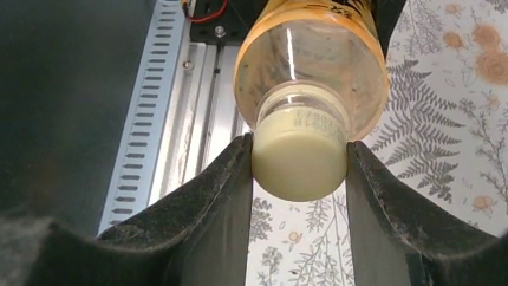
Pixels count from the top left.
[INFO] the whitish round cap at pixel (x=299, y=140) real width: 0.03m
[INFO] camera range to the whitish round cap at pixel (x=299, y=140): 0.14m
